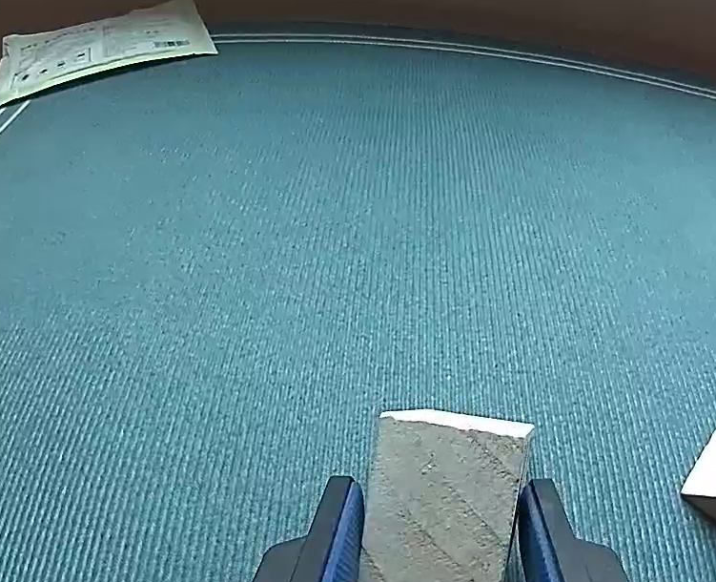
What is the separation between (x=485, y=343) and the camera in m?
0.173

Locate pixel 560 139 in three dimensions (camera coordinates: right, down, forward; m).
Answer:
(0.098, -0.076, 0.272)

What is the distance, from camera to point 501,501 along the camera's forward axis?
0.340 ft

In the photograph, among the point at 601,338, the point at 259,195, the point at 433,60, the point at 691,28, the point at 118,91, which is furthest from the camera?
the point at 691,28

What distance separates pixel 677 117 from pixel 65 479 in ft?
1.177

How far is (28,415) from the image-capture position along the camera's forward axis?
0.486 ft

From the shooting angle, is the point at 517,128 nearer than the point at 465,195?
No

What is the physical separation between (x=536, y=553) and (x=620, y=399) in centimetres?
8.3

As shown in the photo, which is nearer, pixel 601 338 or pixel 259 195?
pixel 601 338

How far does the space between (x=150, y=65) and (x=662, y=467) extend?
1.092 ft

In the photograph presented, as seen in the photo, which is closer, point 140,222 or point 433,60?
point 140,222

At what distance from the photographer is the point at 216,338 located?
172 mm

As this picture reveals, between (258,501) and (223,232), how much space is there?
0.105 m

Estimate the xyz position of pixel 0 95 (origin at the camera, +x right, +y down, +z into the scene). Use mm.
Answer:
(-220, -120, 295)

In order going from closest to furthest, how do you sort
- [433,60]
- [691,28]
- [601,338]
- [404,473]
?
[404,473]
[601,338]
[433,60]
[691,28]

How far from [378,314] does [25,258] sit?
13.5cm

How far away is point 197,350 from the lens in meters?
0.168

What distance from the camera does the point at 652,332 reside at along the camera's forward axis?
179mm

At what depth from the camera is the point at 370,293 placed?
0.188 m

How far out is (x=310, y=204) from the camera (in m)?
0.222

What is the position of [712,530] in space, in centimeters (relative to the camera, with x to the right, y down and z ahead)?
(9.4, 6.4, 12.6)

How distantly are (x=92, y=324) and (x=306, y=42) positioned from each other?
246 mm

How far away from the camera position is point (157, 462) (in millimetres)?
141
